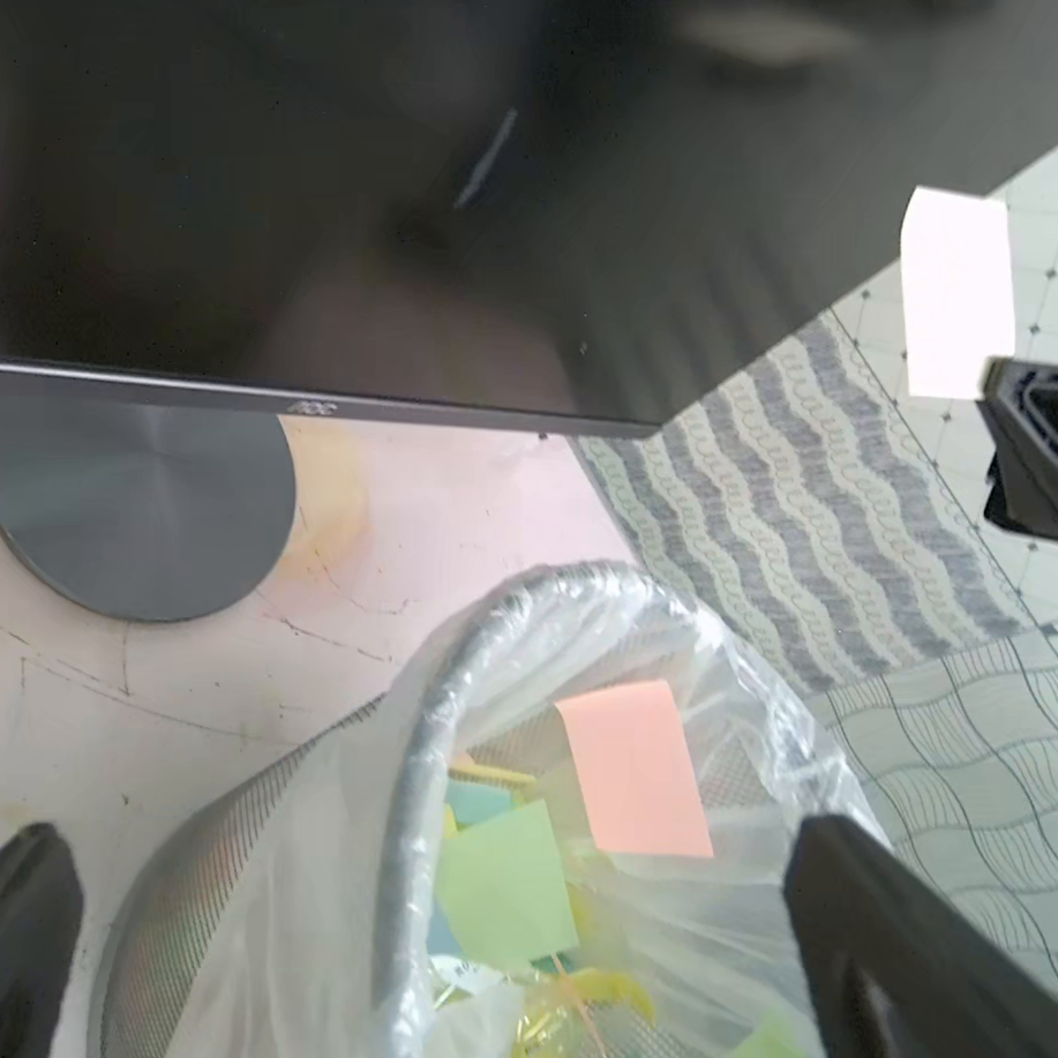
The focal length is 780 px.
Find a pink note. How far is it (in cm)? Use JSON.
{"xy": [623, 722], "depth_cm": 32.0}
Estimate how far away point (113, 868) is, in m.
0.380
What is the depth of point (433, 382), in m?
0.373
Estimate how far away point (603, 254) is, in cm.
33.0
